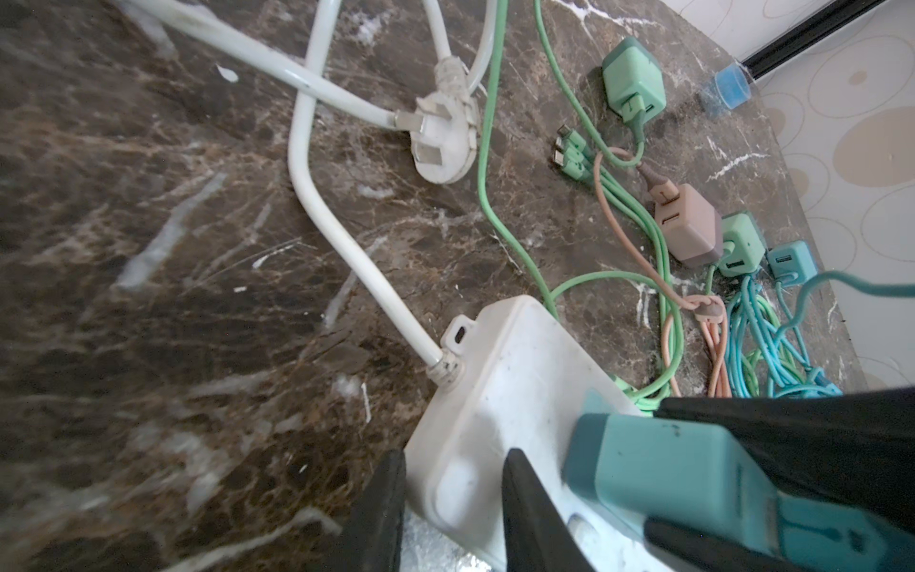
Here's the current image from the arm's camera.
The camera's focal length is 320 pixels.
With the camera's leftward direction counted as positive, is the sideways correction the gripper needs to line up with the teal plug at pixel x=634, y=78 negative or positive?
Negative
To slide the teal plug toward the centre of the photo, which side of it should you push on, left or right?
Right
With +z pointing forward from the camera, does the white power strip have the greater z coordinate compared with the teal plug?
No
If a depth cutoff kept only the closer of the white power strip and the teal plug, would the white power strip be kept?
Yes
If paint floods the photo upward from the bottom, does the white power strip stay clear of it longer than the teal plug?
No
Scanning this photo from bottom to top, which of the teal plug or the white power strip do you reach last?
The teal plug
